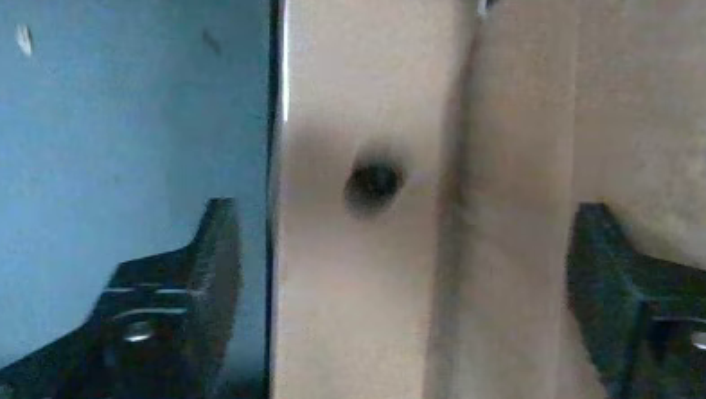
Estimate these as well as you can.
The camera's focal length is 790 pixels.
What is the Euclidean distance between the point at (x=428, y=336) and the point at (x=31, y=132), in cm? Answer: approx 14.4 cm
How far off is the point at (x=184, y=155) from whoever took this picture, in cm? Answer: 26.0 cm from the camera.
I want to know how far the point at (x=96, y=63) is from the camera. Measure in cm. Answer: About 24.9 cm from the camera.
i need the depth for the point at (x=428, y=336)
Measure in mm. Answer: Somewhere near 258 mm.
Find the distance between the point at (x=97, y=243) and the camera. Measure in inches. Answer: Looks like 10.3 in.
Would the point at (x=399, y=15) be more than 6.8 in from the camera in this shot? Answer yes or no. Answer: yes
